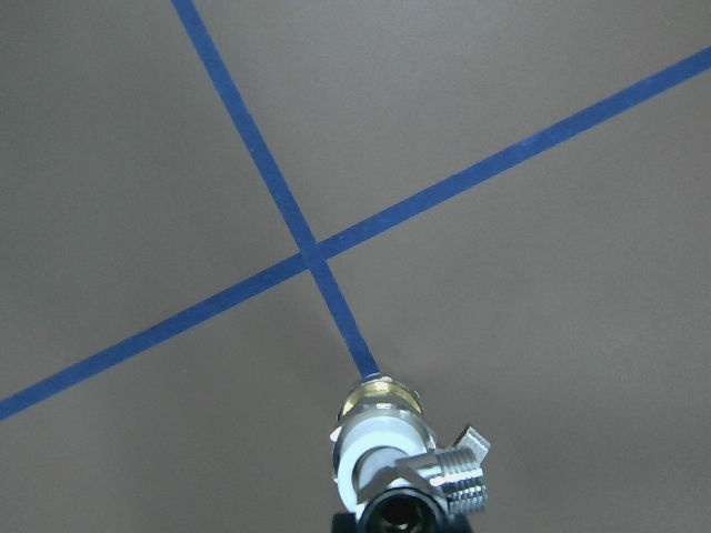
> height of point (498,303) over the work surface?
It's 0.0 centimetres up.
